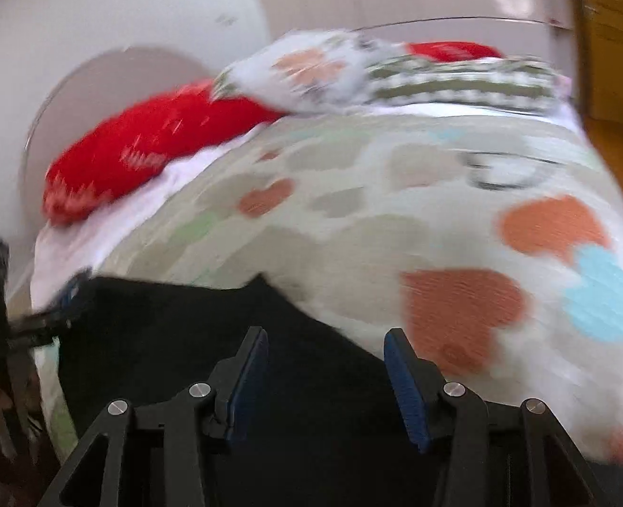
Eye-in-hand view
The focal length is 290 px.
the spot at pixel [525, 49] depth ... 1.068 meters
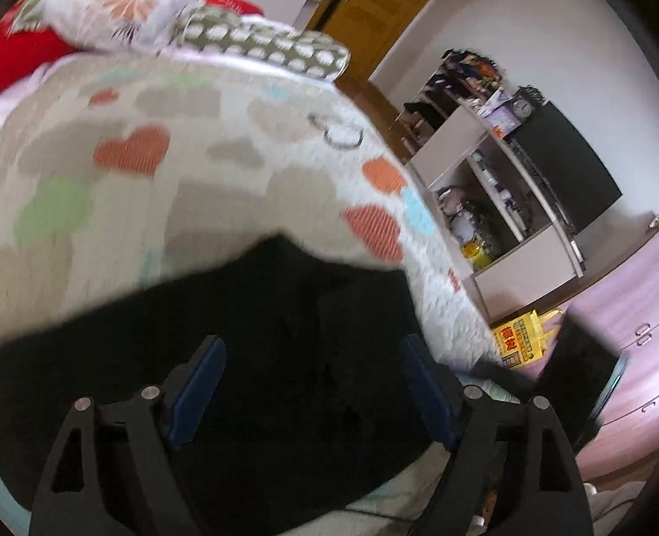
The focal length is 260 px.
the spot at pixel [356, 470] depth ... 0.153 meters
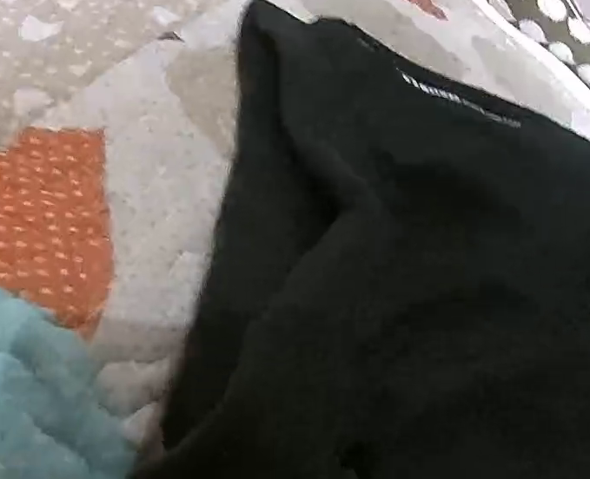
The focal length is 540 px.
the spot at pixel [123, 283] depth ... 0.137 meters
